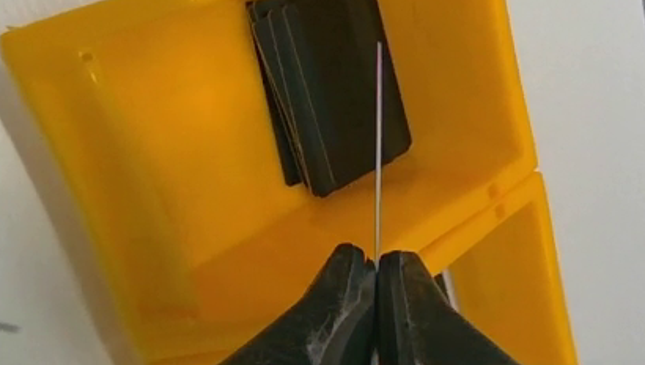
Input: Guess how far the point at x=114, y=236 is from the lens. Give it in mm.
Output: 234 mm or so.
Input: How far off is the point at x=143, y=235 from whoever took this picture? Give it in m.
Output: 0.231 m from the camera.
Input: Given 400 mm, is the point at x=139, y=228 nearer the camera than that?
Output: yes
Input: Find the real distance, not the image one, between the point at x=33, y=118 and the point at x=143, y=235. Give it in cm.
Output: Straight line: 6.0 cm.
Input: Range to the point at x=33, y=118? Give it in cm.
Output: It's 24.6 cm away.
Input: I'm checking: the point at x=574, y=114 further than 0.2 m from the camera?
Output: yes
